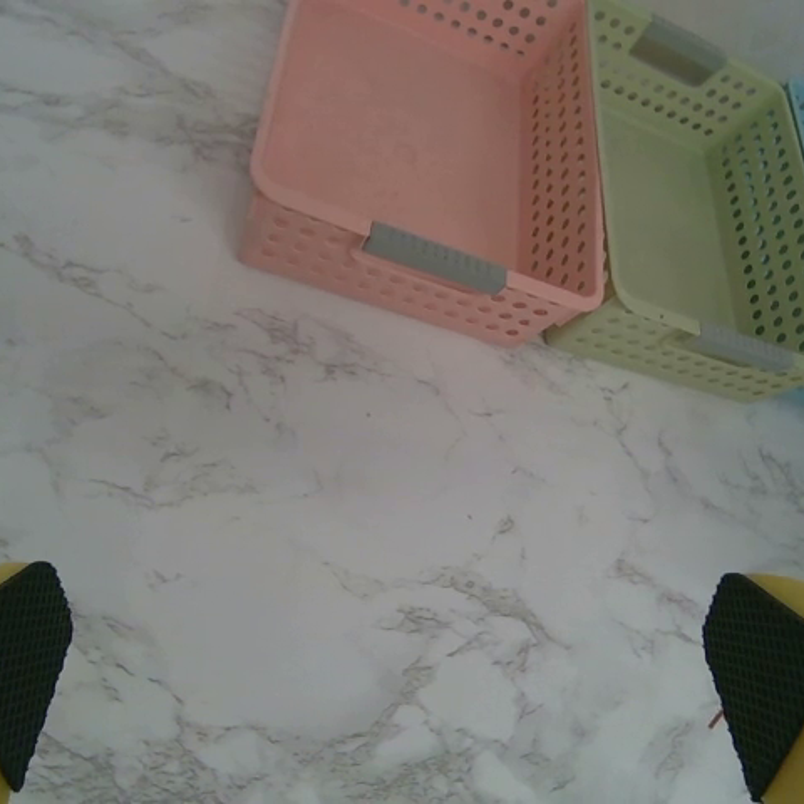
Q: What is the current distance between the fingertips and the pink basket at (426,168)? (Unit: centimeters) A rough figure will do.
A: approx 43 centimeters
